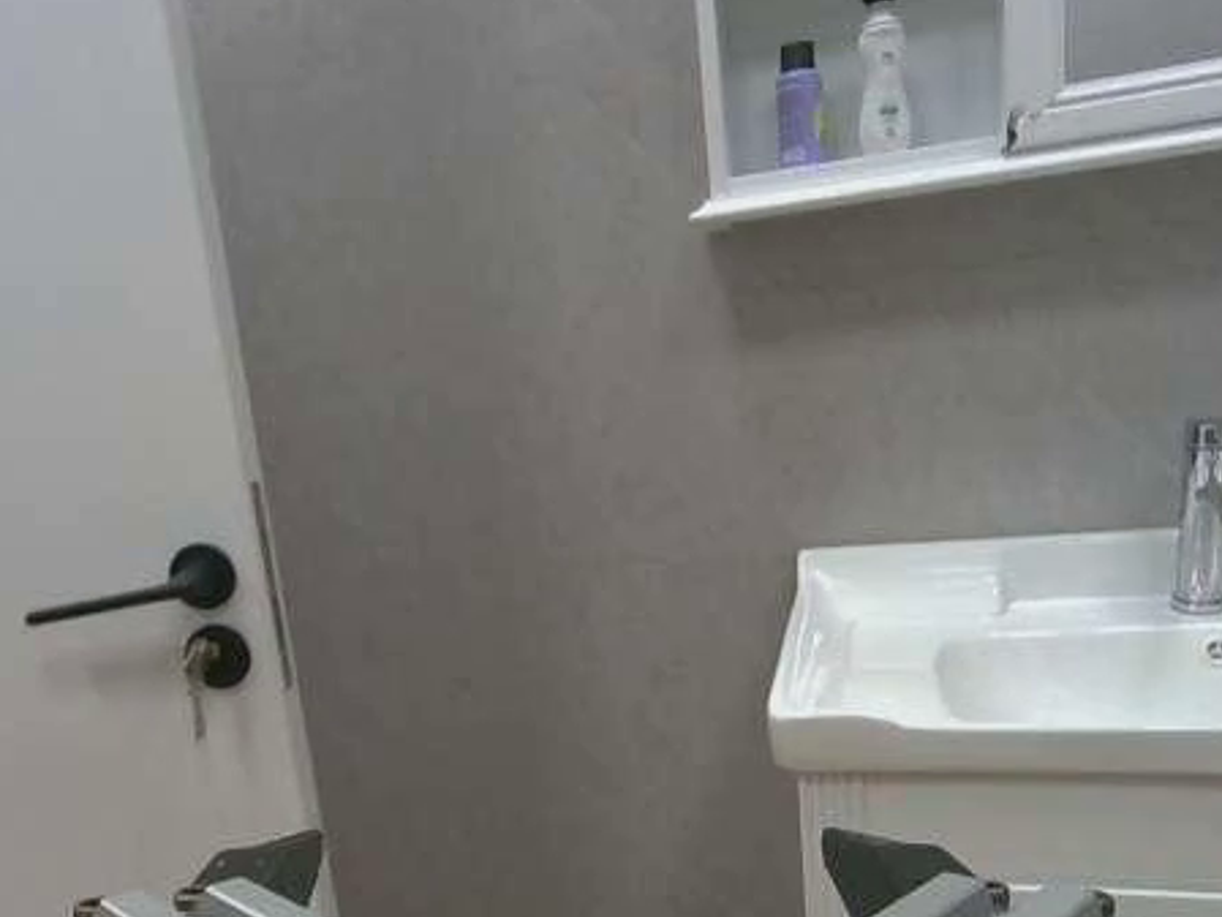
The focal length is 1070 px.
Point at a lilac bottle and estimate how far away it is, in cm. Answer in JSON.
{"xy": [801, 85], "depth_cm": 105.2}
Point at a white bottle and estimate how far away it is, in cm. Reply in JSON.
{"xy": [885, 121], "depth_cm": 102.9}
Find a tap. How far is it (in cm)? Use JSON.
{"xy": [1212, 510], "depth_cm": 102.3}
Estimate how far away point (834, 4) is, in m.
1.087
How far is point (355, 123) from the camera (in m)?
1.261
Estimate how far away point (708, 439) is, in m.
1.233
